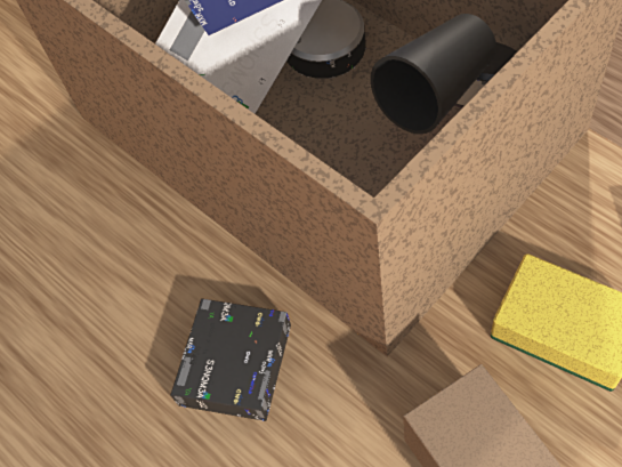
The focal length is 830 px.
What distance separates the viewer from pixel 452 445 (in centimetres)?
58.5

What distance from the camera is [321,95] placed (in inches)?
32.86

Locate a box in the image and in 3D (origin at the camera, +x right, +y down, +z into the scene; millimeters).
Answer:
[232, 360], at (-63, 102, 676)

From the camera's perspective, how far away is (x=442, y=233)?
61.5cm

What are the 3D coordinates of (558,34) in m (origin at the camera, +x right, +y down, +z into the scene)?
(0.170, -0.137, 0.562)

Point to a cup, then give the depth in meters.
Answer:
(443, 66), 0.600 meters

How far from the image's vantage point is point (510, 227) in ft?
2.429

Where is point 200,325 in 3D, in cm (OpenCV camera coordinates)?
(-9.1, 7.6, 69.5)

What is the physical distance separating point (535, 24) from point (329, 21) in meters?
0.218

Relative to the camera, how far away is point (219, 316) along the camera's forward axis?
2.286 ft

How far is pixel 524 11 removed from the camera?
2.334ft

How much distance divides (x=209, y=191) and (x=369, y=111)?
0.195 metres

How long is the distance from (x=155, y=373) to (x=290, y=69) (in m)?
0.339

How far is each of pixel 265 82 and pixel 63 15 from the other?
17.7cm

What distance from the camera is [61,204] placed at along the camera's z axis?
2.642 feet

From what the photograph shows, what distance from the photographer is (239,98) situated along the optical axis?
0.745 meters
